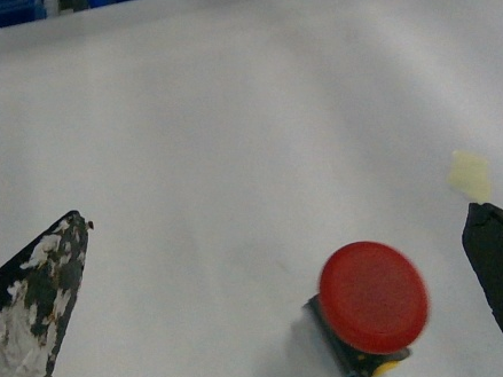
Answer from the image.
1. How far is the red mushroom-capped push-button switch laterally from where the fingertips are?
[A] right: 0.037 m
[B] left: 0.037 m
A
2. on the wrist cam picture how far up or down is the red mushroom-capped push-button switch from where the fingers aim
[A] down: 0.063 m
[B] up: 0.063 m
A
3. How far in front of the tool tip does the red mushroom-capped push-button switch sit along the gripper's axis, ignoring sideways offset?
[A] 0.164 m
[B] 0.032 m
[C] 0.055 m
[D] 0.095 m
B
